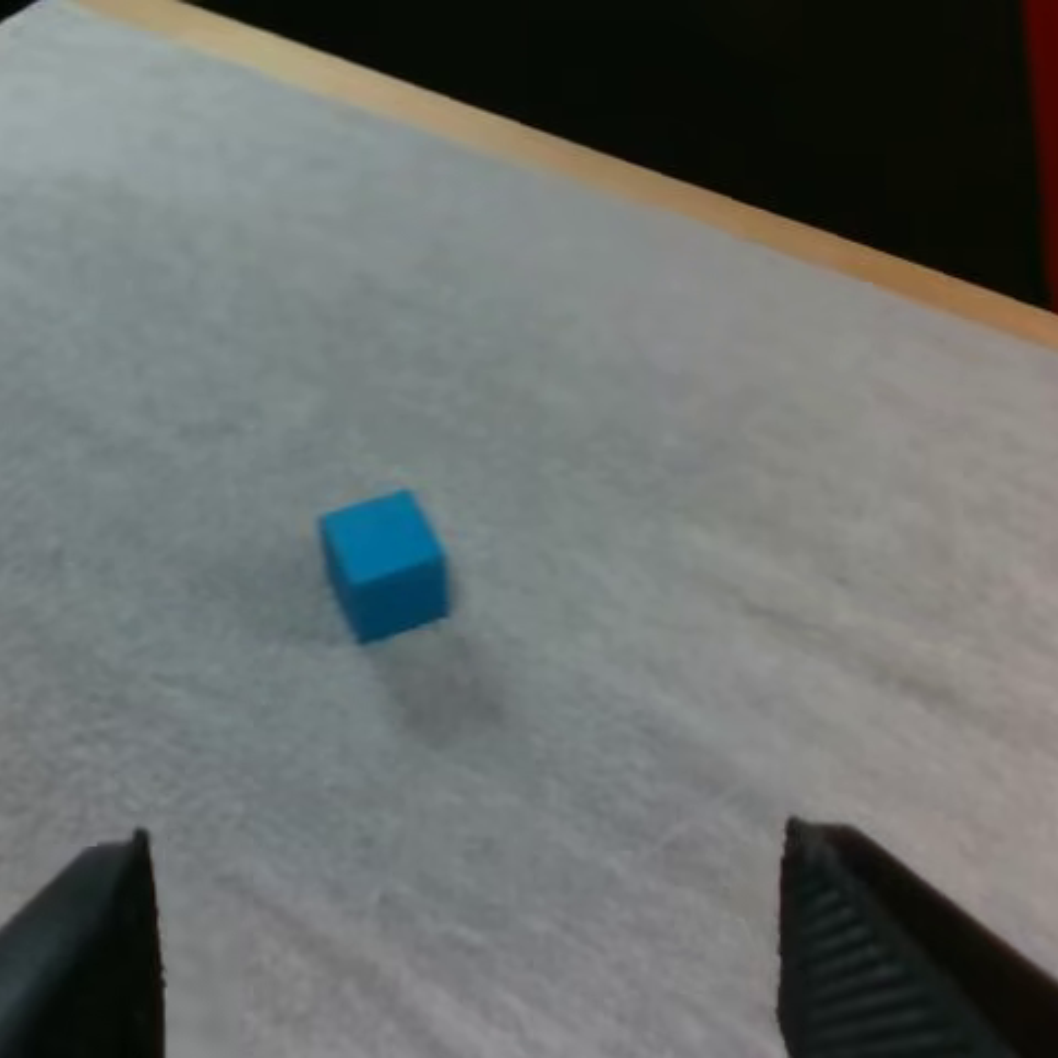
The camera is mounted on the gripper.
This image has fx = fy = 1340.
How wide is the blue cube at (386, 563), for grasping purposes?
=> Looks like 47 mm.
Depth of the blue cube at (386, 563) from the viewer?
=> It's 517 mm away.
